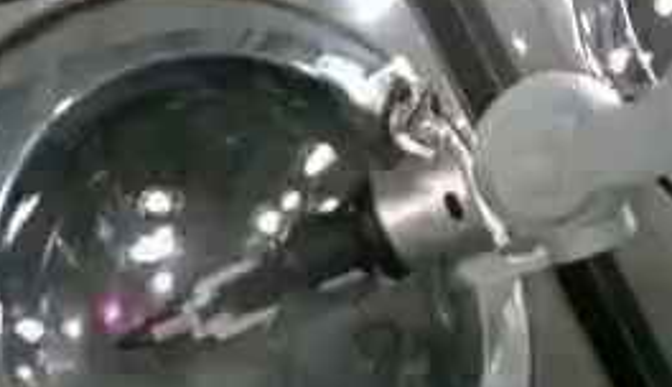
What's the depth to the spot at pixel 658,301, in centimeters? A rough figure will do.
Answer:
82 centimeters or so.
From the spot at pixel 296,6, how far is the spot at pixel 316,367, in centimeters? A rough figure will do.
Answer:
About 32 centimeters.
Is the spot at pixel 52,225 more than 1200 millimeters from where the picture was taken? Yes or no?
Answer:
no
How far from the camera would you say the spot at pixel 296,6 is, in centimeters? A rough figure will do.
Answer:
Around 77 centimeters.
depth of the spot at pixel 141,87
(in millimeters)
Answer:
Around 684 millimeters.
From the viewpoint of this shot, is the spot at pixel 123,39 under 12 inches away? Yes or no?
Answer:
no
